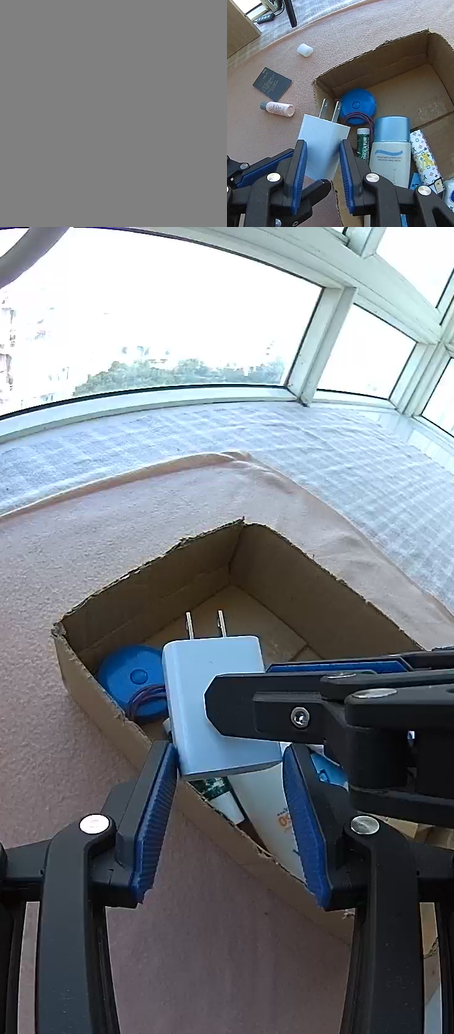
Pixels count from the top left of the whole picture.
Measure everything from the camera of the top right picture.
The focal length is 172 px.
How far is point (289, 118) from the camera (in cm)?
28.1
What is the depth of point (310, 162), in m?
0.121
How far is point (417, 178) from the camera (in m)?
0.156
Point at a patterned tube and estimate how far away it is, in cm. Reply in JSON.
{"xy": [425, 158], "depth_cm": 15.7}
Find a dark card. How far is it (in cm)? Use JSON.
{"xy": [272, 87], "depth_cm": 32.5}
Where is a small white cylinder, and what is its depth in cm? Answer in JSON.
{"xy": [305, 50], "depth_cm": 31.1}
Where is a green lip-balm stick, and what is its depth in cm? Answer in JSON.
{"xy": [362, 144], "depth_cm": 19.4}
